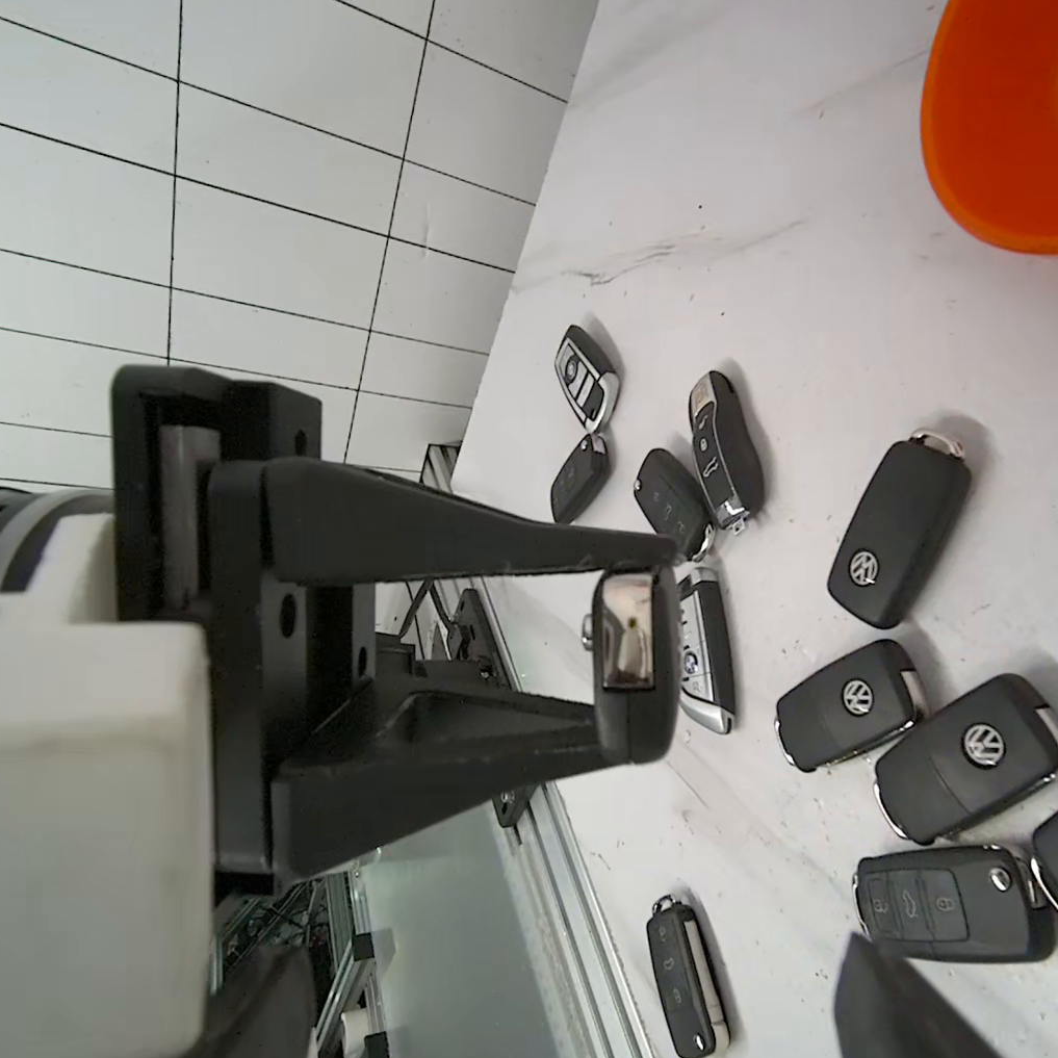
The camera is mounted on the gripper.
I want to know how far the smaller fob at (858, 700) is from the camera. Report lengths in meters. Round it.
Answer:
Its depth is about 0.27 m.
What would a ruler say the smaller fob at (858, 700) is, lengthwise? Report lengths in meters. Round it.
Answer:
Looks like 0.06 m.
